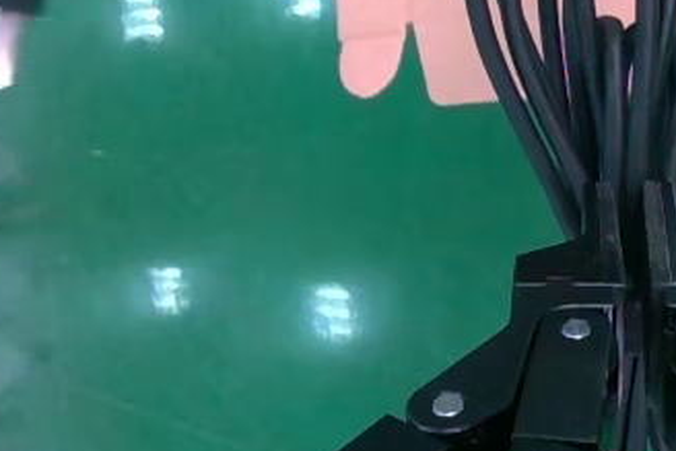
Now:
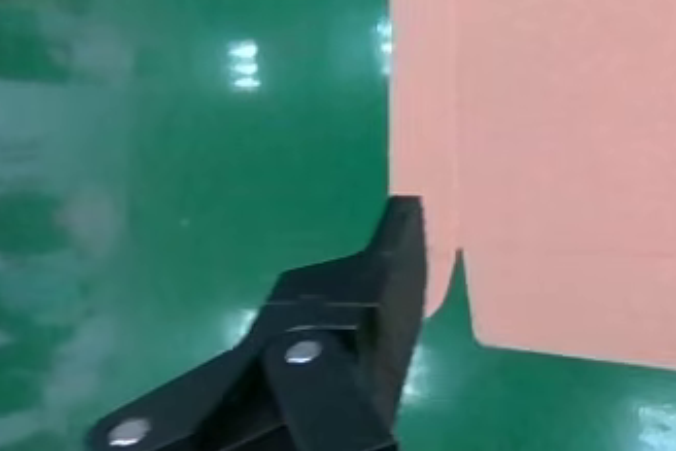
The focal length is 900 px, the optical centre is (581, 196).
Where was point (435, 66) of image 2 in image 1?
out of view
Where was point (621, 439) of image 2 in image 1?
hidden
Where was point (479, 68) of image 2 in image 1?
out of view
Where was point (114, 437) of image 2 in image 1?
on the gripper
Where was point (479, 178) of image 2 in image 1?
out of view
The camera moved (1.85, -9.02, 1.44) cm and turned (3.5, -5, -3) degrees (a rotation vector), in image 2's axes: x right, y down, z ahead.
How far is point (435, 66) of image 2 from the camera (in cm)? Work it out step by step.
Match in image 1: out of view, so can't triangulate
Depth ≈ 46.1 cm
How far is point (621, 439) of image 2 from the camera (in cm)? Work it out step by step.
Match in image 1: hidden, so can't triangulate
Depth ≈ 46.7 cm
